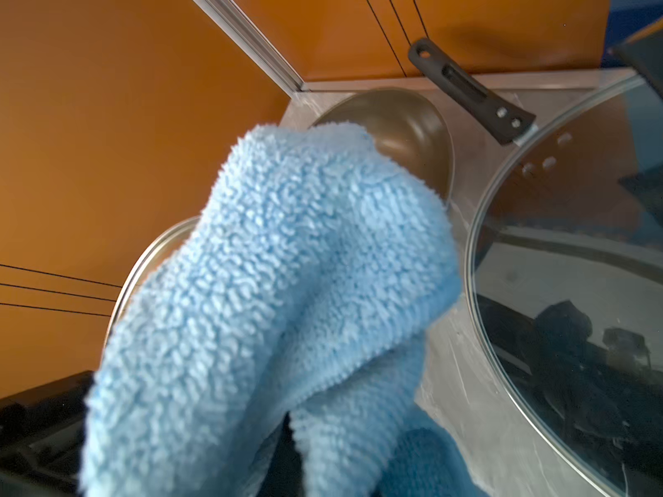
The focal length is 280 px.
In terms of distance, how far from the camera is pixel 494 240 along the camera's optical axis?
0.920 ft

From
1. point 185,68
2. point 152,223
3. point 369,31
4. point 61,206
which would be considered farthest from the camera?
point 152,223

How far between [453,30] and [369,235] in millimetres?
469

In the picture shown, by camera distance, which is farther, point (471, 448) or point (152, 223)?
point (152, 223)

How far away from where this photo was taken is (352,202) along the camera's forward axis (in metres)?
0.06

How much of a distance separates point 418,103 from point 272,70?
48.6cm

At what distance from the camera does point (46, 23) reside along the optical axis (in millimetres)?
434

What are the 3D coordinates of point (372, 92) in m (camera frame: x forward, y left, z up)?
(0.411, -0.059, 0.214)

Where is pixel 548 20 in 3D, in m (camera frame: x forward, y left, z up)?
(0.327, -0.249, 0.245)

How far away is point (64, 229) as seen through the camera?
539 mm

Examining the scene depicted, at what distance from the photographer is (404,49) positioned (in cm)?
46.9

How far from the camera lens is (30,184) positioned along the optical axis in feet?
1.59

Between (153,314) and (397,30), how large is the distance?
20.80 inches

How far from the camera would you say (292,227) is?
0.181 feet

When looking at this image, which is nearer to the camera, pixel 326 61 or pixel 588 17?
pixel 588 17

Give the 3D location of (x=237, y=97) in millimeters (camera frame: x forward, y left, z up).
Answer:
(672, 233, 348)

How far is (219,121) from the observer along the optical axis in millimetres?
664

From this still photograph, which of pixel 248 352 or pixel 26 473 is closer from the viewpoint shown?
pixel 248 352

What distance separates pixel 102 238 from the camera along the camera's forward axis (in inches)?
23.07

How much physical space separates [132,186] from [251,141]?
683 millimetres

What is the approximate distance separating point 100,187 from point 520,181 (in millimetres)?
722

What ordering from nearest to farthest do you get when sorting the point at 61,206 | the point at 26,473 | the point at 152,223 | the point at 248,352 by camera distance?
the point at 248,352, the point at 26,473, the point at 61,206, the point at 152,223

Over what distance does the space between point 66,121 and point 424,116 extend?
2.057 ft
